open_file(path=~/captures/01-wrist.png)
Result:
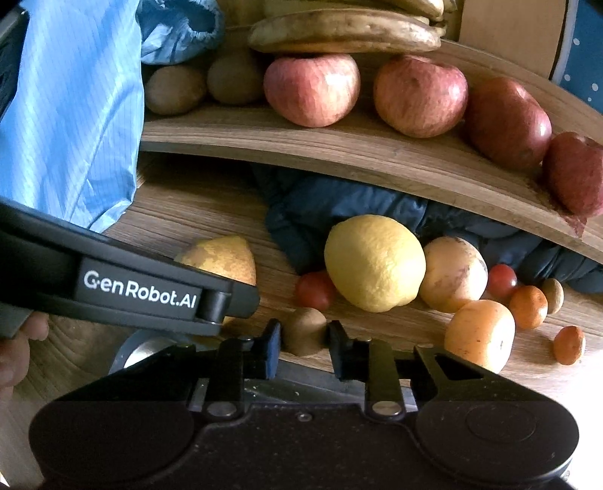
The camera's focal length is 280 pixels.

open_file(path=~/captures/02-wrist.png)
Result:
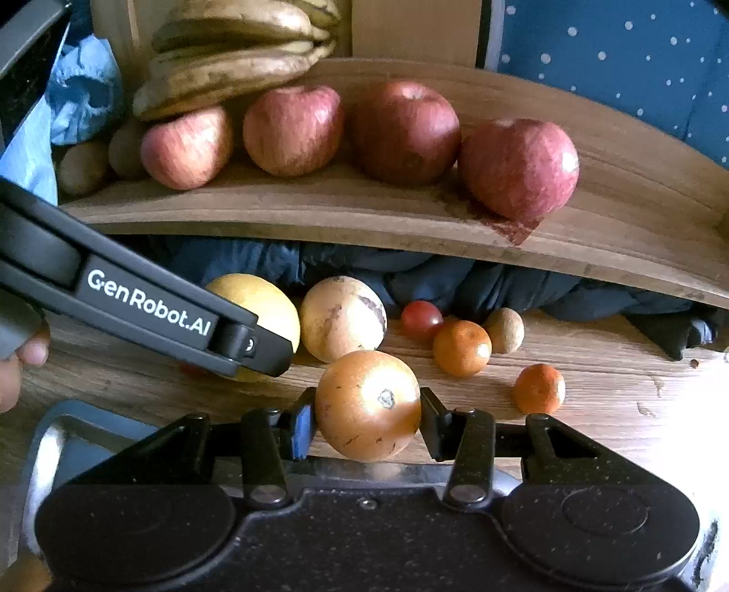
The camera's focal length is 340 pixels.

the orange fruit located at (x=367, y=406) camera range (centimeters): 11.9
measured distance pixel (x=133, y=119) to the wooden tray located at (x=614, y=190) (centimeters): 39.1
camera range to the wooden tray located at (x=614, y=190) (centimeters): 20.8
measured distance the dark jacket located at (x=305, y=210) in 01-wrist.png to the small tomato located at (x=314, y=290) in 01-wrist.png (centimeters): 5.4
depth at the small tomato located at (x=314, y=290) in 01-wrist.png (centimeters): 16.8
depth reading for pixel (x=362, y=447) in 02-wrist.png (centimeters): 12.0
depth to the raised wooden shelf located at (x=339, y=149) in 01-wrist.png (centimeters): 16.7
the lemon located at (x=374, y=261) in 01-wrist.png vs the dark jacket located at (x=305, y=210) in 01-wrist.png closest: lemon
